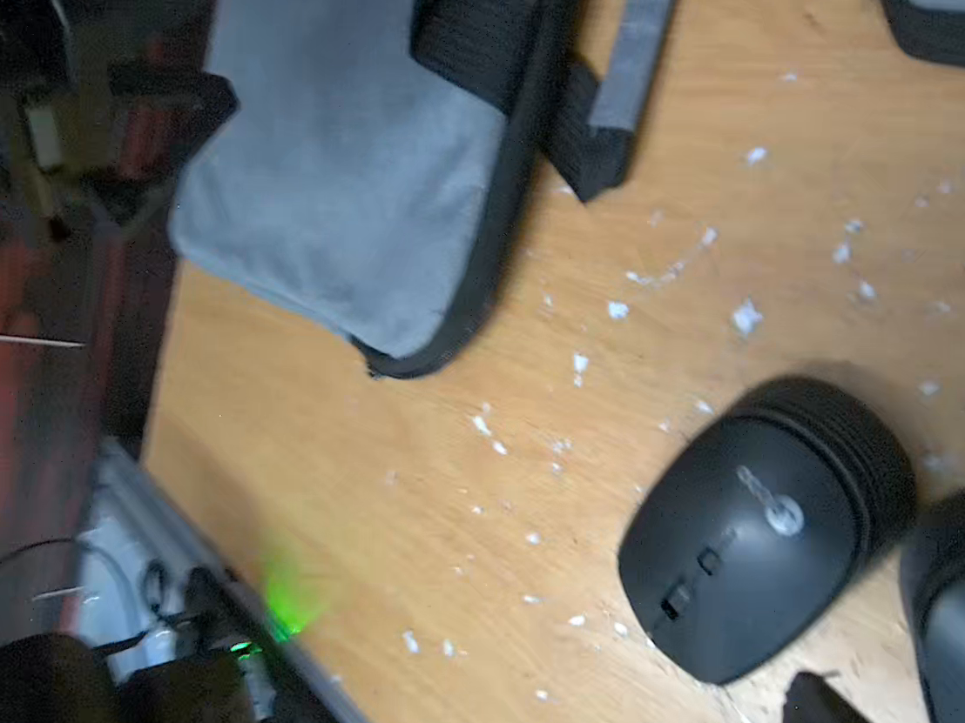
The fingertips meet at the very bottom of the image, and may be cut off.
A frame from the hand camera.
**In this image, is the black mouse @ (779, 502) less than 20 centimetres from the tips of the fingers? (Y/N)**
Y

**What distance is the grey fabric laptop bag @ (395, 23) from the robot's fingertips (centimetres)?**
26.8

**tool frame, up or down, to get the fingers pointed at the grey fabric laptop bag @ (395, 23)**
up

